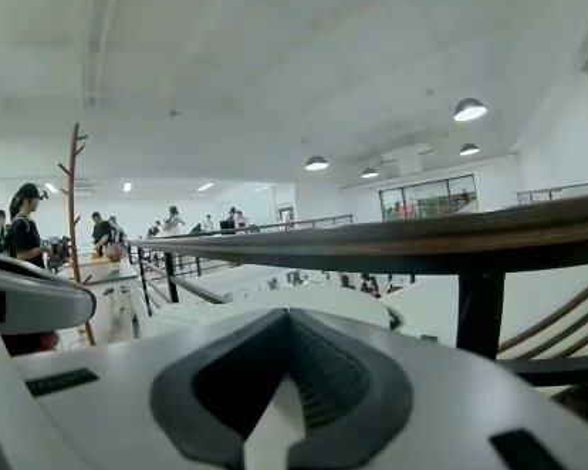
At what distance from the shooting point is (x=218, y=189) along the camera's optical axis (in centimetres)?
522.3

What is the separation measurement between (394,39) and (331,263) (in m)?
3.679

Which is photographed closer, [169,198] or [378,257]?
[378,257]

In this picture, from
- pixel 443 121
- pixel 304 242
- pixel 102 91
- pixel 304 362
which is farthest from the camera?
pixel 443 121

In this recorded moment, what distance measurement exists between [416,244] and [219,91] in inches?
163.54

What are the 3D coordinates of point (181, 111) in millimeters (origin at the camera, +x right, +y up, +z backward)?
(-2245, 2391, -3509)

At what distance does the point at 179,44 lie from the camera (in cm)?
206.3

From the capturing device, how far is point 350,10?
1823 millimetres

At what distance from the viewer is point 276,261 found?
477mm

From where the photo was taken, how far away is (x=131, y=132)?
331.5cm

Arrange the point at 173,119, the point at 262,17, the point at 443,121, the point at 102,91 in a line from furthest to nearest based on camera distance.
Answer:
the point at 443,121
the point at 173,119
the point at 102,91
the point at 262,17

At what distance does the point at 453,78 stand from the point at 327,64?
2.425 metres

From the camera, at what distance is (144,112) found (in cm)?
315.9

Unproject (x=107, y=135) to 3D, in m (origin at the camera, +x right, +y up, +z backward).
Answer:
(-3.714, 1.859, -3.143)

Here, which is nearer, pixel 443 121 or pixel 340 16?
pixel 340 16

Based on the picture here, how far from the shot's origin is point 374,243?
0.307 m

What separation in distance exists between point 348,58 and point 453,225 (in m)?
3.731

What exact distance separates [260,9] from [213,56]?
3.332 feet

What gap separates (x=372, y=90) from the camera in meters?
3.378

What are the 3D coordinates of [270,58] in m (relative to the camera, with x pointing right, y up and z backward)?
(-0.358, 2.683, -2.637)

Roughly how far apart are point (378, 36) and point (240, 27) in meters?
1.952

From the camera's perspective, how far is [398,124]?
4.465 metres

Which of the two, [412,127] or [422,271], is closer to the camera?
[422,271]
